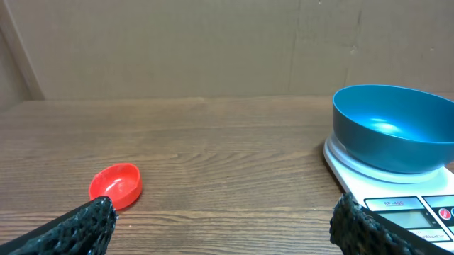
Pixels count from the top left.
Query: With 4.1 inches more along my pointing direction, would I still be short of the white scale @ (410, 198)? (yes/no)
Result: yes
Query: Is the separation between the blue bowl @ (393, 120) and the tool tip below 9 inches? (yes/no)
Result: no
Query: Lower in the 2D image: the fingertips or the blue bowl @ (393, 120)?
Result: the fingertips
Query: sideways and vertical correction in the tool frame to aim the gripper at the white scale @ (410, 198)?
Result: 8.6 inches to the right; 4.9 inches down
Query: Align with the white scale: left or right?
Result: right
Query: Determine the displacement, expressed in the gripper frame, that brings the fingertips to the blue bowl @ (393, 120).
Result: 10.7 inches to the right; 3.2 inches down; 10.7 inches forward
